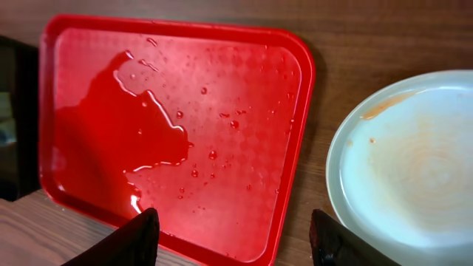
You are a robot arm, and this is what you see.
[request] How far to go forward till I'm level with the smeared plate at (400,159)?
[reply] roughly 133 mm
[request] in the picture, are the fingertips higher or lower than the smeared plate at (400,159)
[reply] lower
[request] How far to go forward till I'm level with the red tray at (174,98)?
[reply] roughly 231 mm
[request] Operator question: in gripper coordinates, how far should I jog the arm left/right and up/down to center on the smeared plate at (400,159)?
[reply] right: 163 mm / down: 51 mm
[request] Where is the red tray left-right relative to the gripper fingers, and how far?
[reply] left: 80 mm
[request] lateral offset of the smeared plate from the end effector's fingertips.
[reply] right: 163 mm
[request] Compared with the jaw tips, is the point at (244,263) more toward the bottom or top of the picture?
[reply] bottom
